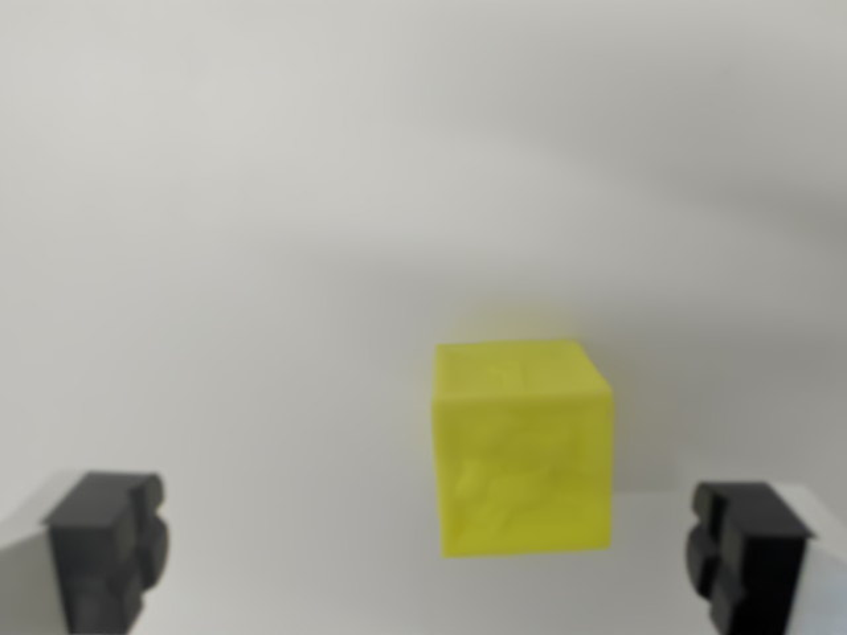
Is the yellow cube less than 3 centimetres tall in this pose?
nope

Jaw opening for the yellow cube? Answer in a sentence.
Width-wise, the yellow cube comes in at 5 centimetres.

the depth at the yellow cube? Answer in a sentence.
The yellow cube is at a depth of 20 centimetres.

